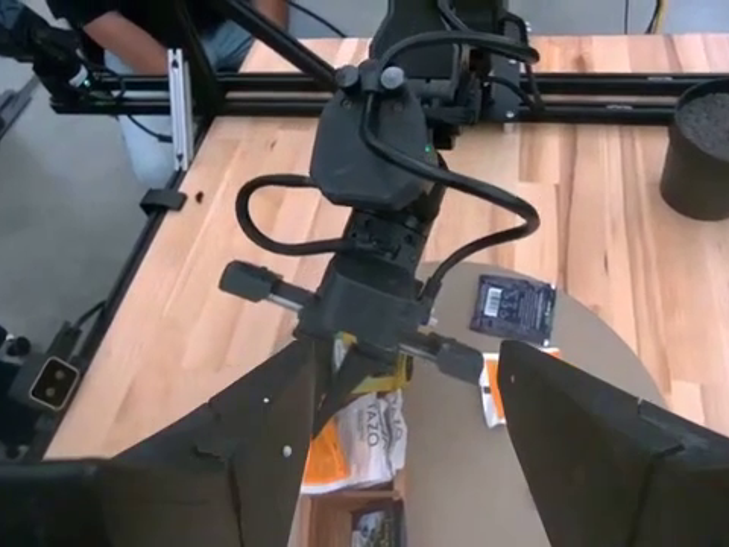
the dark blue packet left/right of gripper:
Right.
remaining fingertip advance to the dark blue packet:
35 cm.
